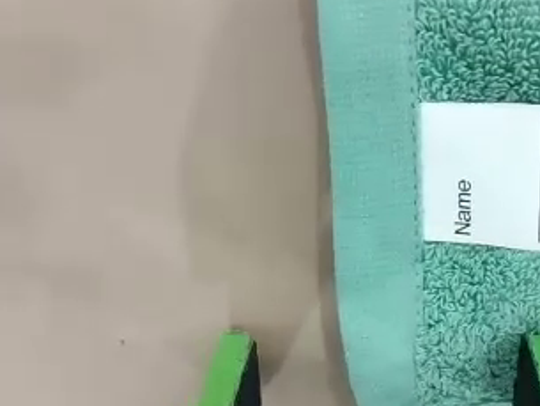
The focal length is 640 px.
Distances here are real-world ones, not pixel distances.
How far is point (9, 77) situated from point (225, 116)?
52mm

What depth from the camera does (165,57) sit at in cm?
13.1

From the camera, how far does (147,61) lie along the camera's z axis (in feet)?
0.43

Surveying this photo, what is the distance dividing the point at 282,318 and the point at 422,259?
36 mm

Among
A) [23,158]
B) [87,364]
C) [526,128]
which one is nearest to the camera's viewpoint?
[526,128]

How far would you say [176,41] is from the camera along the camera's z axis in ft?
0.42

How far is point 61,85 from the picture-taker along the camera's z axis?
0.14 metres

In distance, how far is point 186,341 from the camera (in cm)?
15.7

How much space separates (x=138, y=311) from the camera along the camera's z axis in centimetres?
15.6

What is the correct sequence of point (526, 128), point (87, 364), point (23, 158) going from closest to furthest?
point (526, 128), point (23, 158), point (87, 364)

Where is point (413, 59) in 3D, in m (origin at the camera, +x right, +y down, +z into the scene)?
(0.028, -0.028, 0.122)

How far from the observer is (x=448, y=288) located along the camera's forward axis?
0.14 metres

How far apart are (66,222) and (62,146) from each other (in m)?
0.02

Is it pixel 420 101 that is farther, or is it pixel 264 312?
pixel 264 312

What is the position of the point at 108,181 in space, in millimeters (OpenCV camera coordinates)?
(-37, -5, 143)

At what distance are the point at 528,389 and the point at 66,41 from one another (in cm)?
12.5

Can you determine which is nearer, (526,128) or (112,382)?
(526,128)

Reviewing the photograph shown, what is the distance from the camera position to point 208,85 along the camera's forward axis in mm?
132

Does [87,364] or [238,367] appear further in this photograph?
[87,364]

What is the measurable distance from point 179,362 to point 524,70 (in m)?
0.11

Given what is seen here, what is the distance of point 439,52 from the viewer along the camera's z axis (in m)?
0.12

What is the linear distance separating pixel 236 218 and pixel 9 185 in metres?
0.06

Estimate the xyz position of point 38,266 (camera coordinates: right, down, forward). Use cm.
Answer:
(-5.9, 1.6, 15.6)
